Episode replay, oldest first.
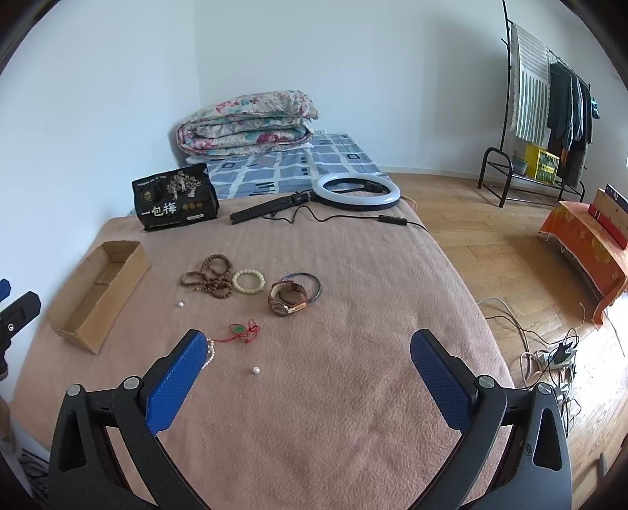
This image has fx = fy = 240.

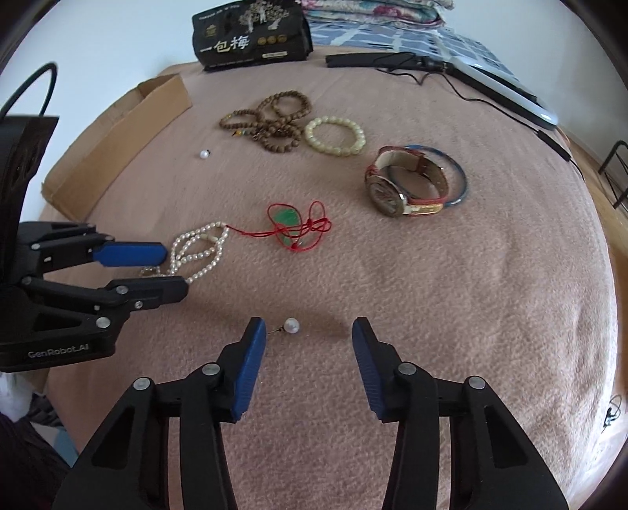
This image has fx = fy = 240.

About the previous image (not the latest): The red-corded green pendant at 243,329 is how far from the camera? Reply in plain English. Somewhere near 332 mm.
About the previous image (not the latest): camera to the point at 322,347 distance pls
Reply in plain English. I'd estimate 307 mm.
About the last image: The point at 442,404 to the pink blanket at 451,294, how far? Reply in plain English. About 83 mm.
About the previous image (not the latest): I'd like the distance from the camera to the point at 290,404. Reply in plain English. The point at 290,404 sits about 248 mm away.
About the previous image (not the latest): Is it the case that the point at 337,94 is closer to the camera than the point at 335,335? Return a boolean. false
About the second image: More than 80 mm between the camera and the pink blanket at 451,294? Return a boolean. true
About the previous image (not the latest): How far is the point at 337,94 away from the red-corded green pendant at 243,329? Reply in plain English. I get 1596 mm.
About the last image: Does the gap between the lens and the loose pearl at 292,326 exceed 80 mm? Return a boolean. true
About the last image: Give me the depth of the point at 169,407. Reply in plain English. 60 mm from the camera.
